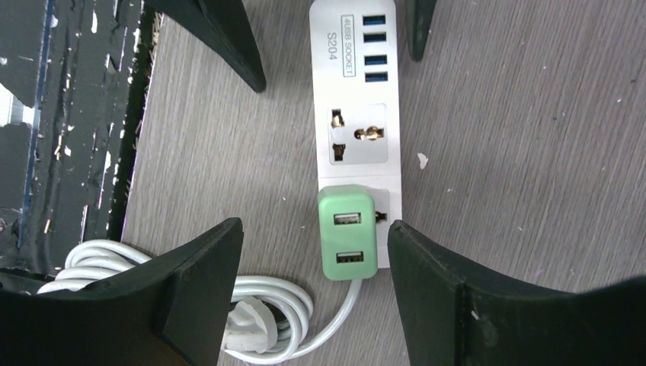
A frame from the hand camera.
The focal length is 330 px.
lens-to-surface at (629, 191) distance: 21.8 centimetres
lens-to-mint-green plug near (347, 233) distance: 17.3 centimetres
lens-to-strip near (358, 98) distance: 18.8 centimetres
